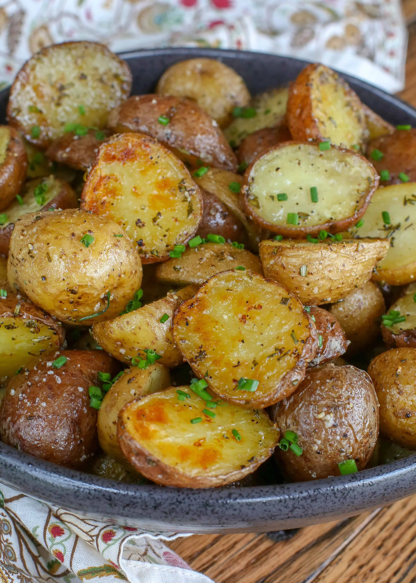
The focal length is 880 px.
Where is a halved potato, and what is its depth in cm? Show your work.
Location: (193, 442)
Opposite edges: (117, 432), (273, 447)
Apparent size = √((273 - 117)² + (447 - 432)²) = 157 px
Real size ≈ 4.8 cm
Depth = focal length · real size / apparent size = 880 · 4.8 / 157 = 26.9 cm
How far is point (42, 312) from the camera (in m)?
0.303
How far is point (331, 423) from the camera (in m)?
0.280
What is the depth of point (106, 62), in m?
0.380
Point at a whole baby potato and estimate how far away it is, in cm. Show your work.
Location: (74, 264)
Opposite edges: (11, 239), (137, 289)
Apparent size = √((137 - 11)² + (289 - 239)²) = 136 px
Real size ≈ 4.5 cm
Depth = focal length · real size / apparent size = 880 · 4.5 / 136 = 29.1 cm
